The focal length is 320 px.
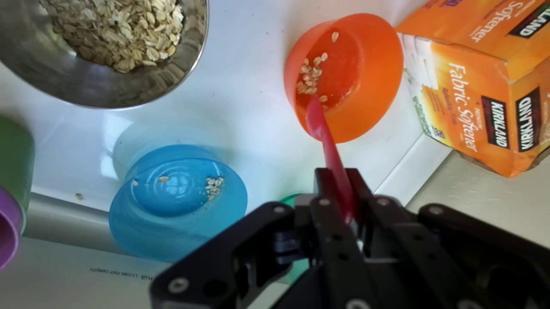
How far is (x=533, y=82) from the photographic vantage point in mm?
260

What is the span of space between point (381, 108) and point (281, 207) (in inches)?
9.32

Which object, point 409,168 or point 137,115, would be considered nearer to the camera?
point 137,115

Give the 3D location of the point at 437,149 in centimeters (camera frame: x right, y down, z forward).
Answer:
(24.1, -0.9, 47.5)

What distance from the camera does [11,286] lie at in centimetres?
24.2

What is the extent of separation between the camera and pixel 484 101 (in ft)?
0.959

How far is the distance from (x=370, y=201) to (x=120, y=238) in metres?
0.238

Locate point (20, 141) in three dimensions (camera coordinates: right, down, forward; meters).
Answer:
(-0.190, -0.010, 0.234)

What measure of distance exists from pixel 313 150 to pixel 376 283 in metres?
0.296

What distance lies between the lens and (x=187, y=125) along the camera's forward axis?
0.292 meters

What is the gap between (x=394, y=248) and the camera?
0.328ft

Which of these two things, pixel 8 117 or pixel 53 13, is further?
pixel 8 117

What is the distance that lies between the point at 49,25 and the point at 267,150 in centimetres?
21.1

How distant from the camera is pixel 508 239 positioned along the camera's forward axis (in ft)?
0.339

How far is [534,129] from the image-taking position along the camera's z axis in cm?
29.5

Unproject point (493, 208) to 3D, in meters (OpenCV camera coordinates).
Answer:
(0.327, 0.081, 0.479)

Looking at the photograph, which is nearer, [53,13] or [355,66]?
[53,13]

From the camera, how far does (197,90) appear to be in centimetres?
28.0

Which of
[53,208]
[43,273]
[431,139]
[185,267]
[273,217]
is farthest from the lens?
[431,139]

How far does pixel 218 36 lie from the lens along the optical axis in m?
0.266

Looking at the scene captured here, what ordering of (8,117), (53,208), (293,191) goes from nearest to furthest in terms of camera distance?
1. (8,117)
2. (53,208)
3. (293,191)

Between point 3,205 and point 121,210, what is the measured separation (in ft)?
0.373

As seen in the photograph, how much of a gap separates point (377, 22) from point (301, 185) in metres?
0.202
